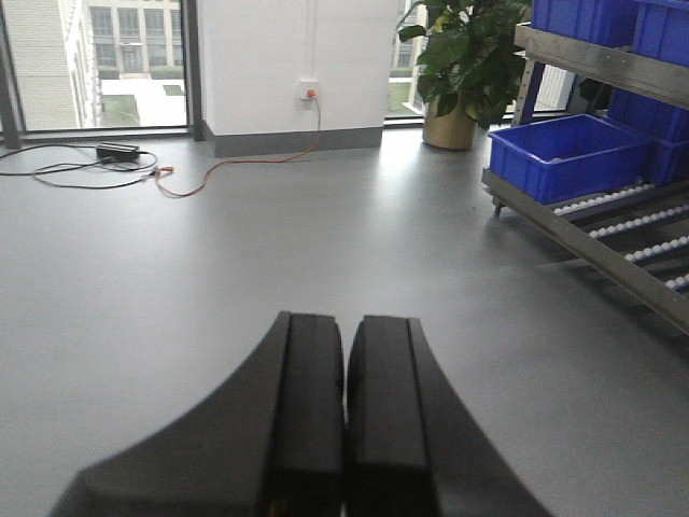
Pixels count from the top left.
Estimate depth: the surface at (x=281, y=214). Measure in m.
The camera is 2.162 m from the surface at (x=281, y=214).

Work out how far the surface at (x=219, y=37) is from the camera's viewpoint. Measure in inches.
About 94.9 in from the camera.

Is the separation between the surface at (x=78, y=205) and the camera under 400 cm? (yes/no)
yes

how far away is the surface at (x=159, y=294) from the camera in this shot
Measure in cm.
Estimated at 165.3 cm.

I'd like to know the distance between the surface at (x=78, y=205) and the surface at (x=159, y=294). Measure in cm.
Close to 72.5 cm.

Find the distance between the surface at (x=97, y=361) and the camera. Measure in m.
It's 1.395 m away.

